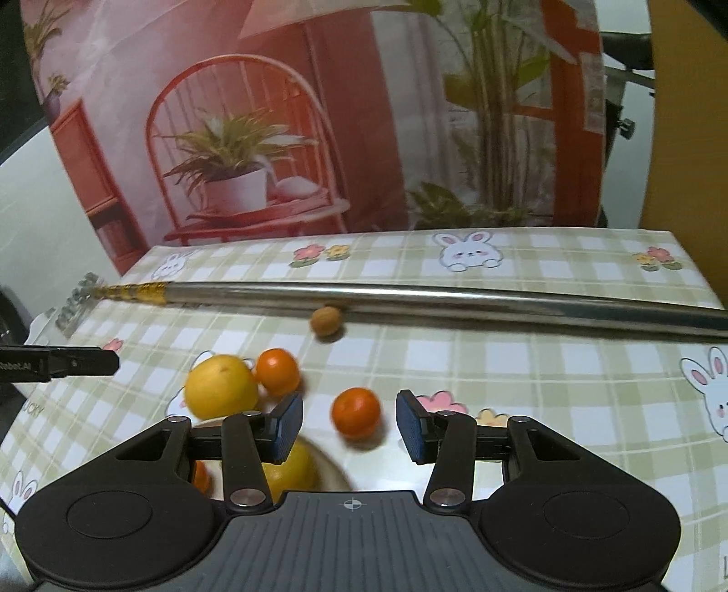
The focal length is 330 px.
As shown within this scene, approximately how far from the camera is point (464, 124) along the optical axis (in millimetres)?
505

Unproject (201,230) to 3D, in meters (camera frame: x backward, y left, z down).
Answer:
(-0.764, 0.363, -0.214)

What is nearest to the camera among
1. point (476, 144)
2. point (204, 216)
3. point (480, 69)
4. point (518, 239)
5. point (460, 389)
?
point (460, 389)

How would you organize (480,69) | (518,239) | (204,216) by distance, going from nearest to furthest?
(518,239), (480,69), (204,216)

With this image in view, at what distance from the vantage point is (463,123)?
504 mm

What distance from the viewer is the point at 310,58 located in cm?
46.4

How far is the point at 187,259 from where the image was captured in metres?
0.56

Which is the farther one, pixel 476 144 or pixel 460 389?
pixel 476 144

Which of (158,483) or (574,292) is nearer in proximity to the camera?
(158,483)

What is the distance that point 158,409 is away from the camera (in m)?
0.30

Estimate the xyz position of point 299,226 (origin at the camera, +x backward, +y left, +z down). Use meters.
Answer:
(-0.717, 0.109, -0.199)

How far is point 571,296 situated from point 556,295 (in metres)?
0.01

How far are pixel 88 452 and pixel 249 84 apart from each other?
25.18 inches

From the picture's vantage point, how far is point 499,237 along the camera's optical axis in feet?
1.31

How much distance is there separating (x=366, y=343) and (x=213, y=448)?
0.23 meters

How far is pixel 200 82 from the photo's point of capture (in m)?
0.50

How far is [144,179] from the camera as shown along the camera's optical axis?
672mm

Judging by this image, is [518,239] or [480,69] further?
[480,69]

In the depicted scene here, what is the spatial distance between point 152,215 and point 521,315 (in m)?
0.85

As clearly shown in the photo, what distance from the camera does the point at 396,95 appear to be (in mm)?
494

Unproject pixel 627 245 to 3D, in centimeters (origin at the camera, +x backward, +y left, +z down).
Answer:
(-33.3, -37.0, -9.6)

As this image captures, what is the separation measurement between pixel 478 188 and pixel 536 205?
12.2 centimetres

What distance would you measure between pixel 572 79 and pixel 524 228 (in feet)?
1.09
